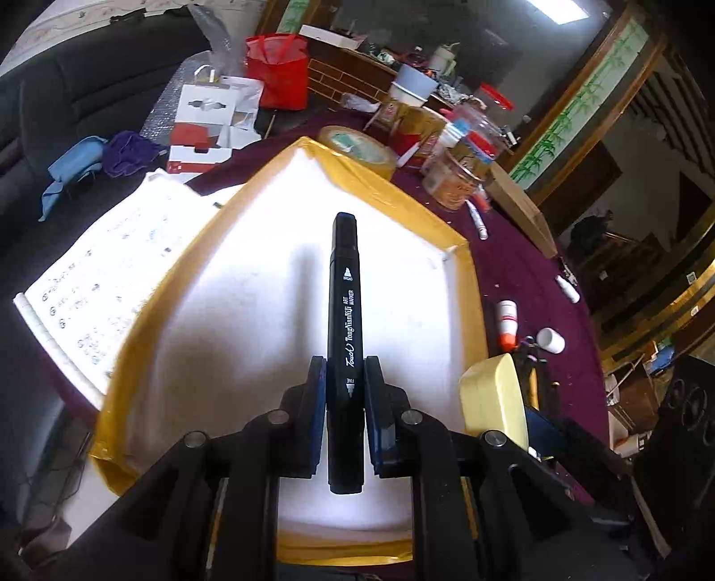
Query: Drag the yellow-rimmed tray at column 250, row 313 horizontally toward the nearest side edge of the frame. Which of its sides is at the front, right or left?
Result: left
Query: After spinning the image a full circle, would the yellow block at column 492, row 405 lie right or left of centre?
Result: right
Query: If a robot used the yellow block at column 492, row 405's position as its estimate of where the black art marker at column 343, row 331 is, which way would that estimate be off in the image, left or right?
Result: right
